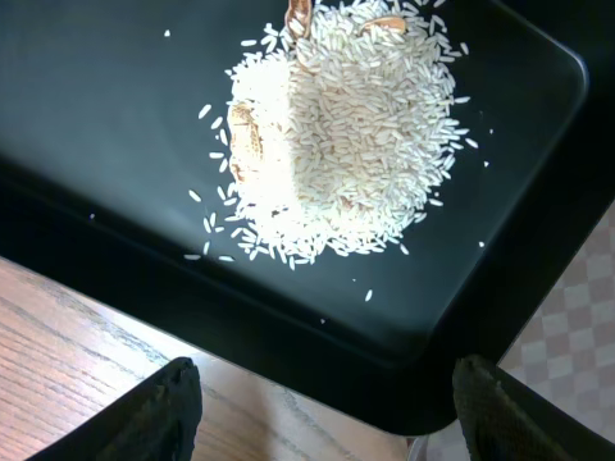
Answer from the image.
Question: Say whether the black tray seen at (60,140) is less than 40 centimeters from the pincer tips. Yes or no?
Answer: Yes

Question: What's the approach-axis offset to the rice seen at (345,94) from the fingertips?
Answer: 0.11 meters

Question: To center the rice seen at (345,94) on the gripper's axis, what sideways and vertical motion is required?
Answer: Right 0.01 meters; up 0.05 meters

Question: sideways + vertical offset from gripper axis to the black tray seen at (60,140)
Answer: Left 0.11 meters; up 0.03 meters

